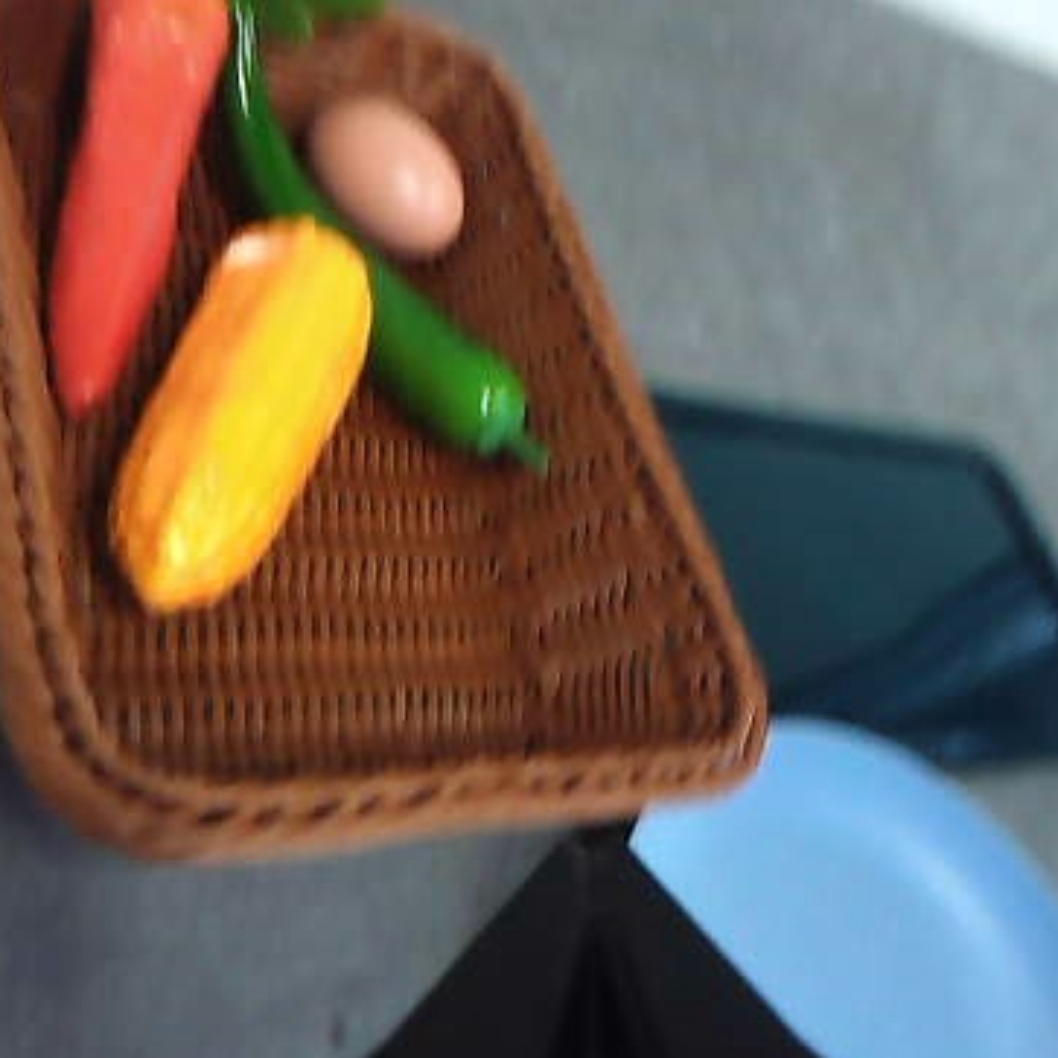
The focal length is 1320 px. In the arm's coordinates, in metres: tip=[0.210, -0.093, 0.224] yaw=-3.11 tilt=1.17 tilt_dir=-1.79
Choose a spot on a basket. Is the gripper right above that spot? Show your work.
Basket: pixel (403, 733)
Going straight down, the gripper lands: below the picture
Offset right in the picture ≈ 0.048 m
Offset up in the picture ≈ 0.149 m
Picture right, in the arm's axes = (cos(yaw), sin(yaw)) = (cos(-3.11), sin(-3.11)) = (-1.000, -0.032)
Picture up, in the arm's axes = (-sin(yaw), cos(yaw)) = (0.032, -1.000)
Move = offset right × picture right + offset up × picture up = 0.048 × (-1.000, -0.032) + 0.149 × (0.032, -1.000) = (-0.043, -0.151) m
Target = tip + move = (0.210, -0.093) + (-0.043, -0.151) = (0.167, -0.244) m
Length of the move = √((-0.043)² + (-0.151)²) = 0.157 m
Lined up (within 0.02 m)? 0.157 ≥ 0.02, so no
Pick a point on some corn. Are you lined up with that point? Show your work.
Corn: pixel (243, 409)
Going straight down, the gripper lands: below the picture
Offset right in the picture ≈ -0.023 m
Offset up in the picture ≈ 0.190 m
Picture right, in the arm's axes = (cos(yaw), sin(yaw)) = (cos(-3.11), sin(-3.11)) = (-1.000, -0.032)
Picture up, in the arm's axes = (-sin(yaw), cos(yaw)) = (0.032, -1.000)
Move = offset right × picture right + offset up × picture up = -0.023 × (-1.000, -0.032) + 0.190 × (0.032, -1.000) = (0.029, -0.189) m
Target = tip + move = (0.210, -0.093) + (0.029, -0.189) = (0.239, -0.282) m
Length of the move = √(0.029² + (-0.189)²) = 0.191 m
Lined up (within 0.02 m)? 0.191 ≥ 0.02, so no
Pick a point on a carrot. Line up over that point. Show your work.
Carrot: pixel (123, 164)
Going straight down, the gripper lands: below the picture
Offset right in the picture ≈ -0.071 m
Offset up in the picture ≈ 0.265 m
Picture right, in the arm's axes = (cos(yaw), sin(yaw)) = (cos(-3.11), sin(-3.11)) = (-1.000, -0.032)
Picture up, in the arm's axes = (-sin(yaw), cos(yaw)) = (0.032, -1.000)
Move = offset right × picture right + offset up × picture up = -0.071 × (-1.000, -0.032) + 0.265 × (0.032, -1.000) = (0.079, -0.263) m
Target = tip + move = (0.210, -0.093) + (0.079, -0.263) = (0.289, -0.356) m
Length of the move = √(0.079² + (-0.263)²) = 0.275 m
Already lined up (within 0.02 m)? 0.275 ≥ 0.02, so no
